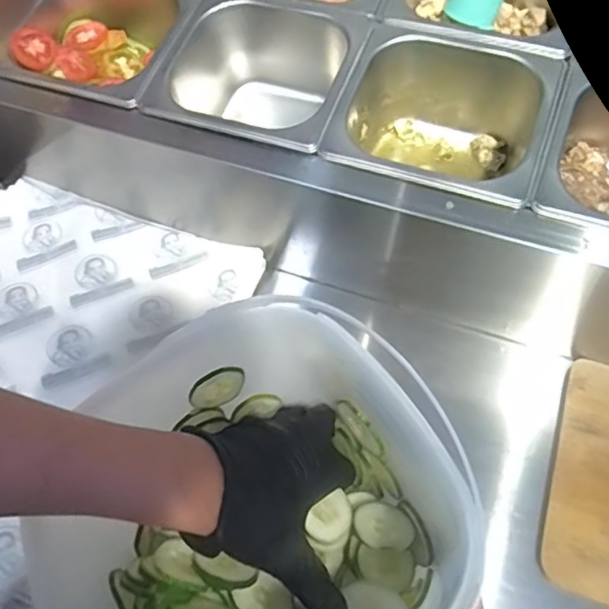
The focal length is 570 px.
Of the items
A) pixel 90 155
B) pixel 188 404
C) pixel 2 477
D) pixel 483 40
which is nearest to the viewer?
pixel 2 477

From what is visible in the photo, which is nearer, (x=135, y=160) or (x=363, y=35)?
(x=363, y=35)

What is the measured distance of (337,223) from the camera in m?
0.585

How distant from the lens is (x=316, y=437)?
1.317 ft

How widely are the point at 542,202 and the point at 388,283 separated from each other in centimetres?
17.8

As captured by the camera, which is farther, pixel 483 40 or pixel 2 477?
pixel 483 40

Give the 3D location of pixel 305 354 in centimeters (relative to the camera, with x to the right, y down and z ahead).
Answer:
(0.1, 3.6, 41.4)

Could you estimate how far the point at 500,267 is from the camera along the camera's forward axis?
0.543 metres

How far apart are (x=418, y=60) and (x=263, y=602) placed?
478 mm

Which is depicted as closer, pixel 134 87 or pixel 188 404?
pixel 188 404

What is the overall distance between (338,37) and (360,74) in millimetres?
60

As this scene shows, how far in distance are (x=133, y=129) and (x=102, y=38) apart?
157 millimetres

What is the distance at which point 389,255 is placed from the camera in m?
0.581

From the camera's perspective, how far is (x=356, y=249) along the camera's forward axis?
58.7cm

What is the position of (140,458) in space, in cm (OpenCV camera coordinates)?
(-8.7, 8.1, 30.2)

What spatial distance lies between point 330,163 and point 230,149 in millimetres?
93

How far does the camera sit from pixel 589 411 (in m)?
0.500

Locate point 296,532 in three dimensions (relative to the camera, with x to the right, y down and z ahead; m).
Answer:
(-0.005, 0.144, 0.360)

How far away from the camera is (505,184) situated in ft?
1.525

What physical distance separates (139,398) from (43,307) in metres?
0.253

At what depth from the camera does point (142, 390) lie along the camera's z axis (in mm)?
374

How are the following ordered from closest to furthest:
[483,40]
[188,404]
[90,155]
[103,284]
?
[188,404], [483,40], [103,284], [90,155]

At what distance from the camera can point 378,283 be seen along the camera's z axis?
58.6 centimetres
